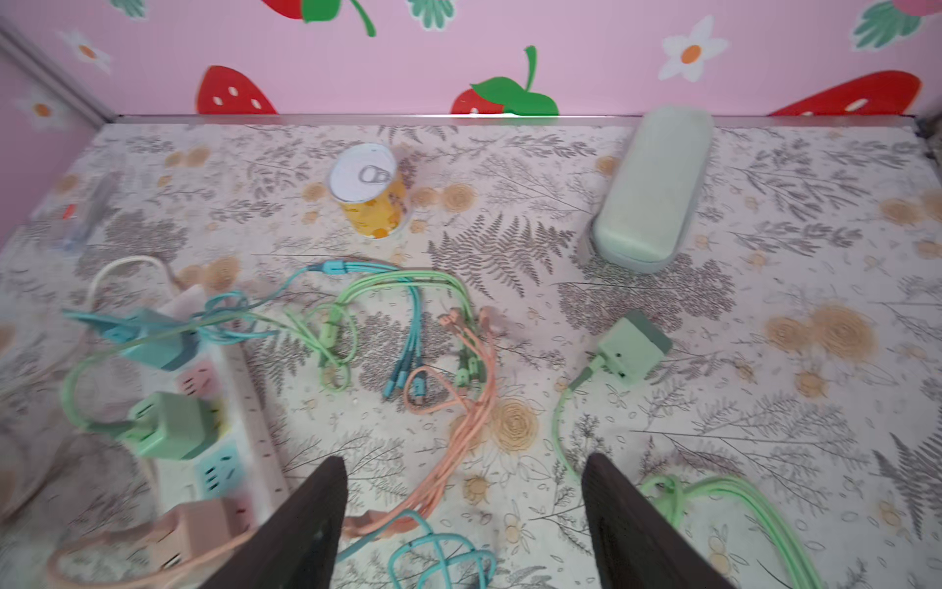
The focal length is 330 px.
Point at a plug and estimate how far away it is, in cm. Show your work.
Pixel: (636, 346)
Endpoints: (609, 370), (654, 325)
Size in pixels = √((654 − 609)² + (370 − 325)²) = 64 px
True size ≈ 5.0 cm
Depth = focal length × true size / size in pixels = 330 × 5.0 / 64 = 25.8 cm
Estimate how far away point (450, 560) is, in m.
0.22
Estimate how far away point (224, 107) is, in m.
0.54
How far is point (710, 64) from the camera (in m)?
0.36
